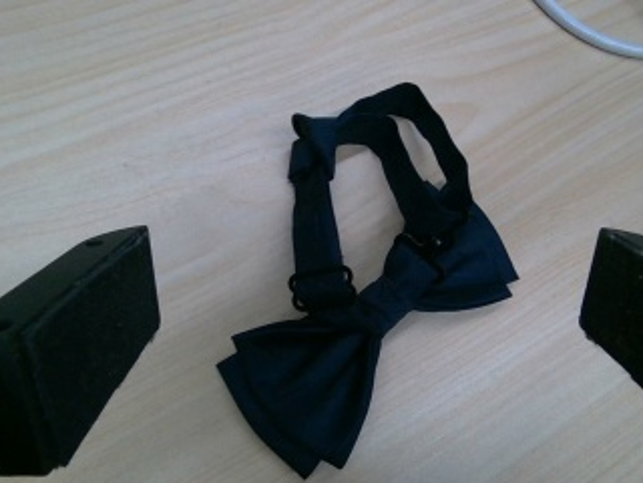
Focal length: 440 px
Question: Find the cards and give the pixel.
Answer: I can't tell, because I don't see any cards.

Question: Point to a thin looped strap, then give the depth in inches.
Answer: <386, 151>, 7.1 inches

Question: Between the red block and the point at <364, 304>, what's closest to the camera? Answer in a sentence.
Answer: I don't see any red block in this image.

